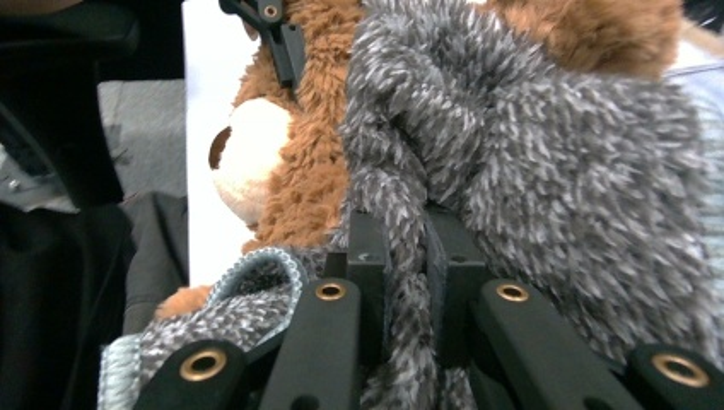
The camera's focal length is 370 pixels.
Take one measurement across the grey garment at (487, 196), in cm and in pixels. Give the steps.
Actual size ≈ 7.7 cm
Endpoints: (355, 207), (705, 178)
Apparent size = √((705 - 355)² + (207 - 178)²) = 351 px
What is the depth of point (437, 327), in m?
0.079
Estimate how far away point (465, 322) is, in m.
0.076
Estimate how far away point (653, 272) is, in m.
0.078
